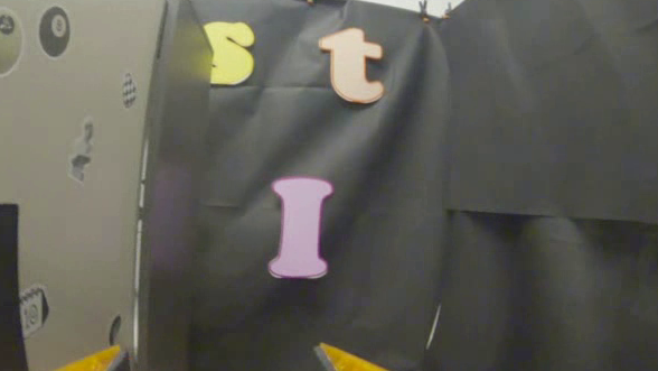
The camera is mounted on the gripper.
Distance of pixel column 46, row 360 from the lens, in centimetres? 23.6
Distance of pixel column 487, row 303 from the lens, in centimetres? 87.1
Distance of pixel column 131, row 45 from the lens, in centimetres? 38.4
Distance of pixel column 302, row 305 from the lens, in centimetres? 101.4
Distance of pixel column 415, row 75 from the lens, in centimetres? 108.7
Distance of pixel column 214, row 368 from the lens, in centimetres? 95.5
